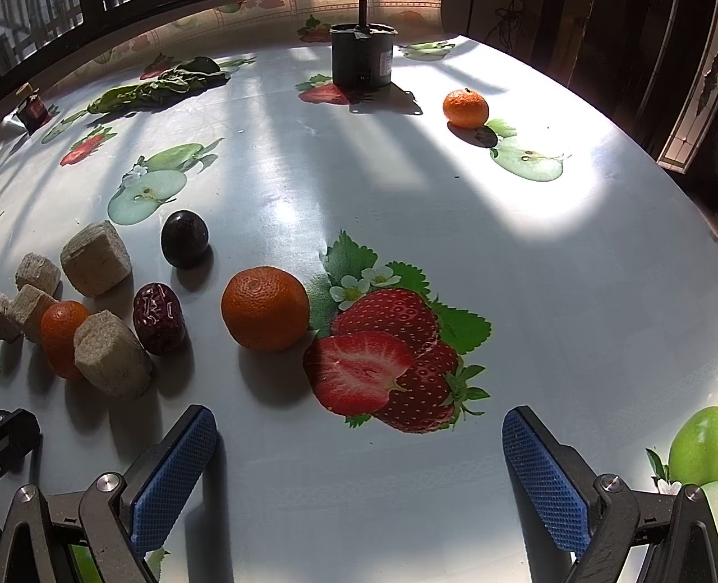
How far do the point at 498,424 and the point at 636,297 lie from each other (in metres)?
0.107

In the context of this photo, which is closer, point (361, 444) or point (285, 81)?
point (361, 444)

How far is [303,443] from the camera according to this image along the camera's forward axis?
0.347 ft

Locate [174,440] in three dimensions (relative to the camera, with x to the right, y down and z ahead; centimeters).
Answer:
(-5.2, 4.1, 8.0)

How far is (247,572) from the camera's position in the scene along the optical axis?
78mm

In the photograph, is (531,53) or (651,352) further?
(531,53)

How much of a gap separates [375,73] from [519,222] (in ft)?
0.663

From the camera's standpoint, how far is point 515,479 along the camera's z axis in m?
0.096

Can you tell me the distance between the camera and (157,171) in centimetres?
20.4

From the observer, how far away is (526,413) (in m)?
0.095

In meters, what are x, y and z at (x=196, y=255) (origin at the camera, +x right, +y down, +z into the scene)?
(-0.075, -0.017, 0.146)

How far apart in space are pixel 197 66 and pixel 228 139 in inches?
7.58

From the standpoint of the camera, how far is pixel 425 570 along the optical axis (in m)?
0.079

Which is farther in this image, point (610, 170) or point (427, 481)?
point (610, 170)

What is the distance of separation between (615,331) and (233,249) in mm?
187

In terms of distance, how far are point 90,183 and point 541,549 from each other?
352 millimetres

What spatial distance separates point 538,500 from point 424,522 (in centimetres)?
3.7

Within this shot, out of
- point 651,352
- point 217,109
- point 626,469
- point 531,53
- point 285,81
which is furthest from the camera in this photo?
point 531,53

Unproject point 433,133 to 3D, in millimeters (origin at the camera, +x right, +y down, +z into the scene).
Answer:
(54, -115, 228)

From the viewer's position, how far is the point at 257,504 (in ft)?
0.304

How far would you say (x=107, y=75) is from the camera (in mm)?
408

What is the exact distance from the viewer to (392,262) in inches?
5.97

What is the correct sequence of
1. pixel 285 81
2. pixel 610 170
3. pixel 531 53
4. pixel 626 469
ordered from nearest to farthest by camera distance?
pixel 626 469, pixel 610 170, pixel 285 81, pixel 531 53
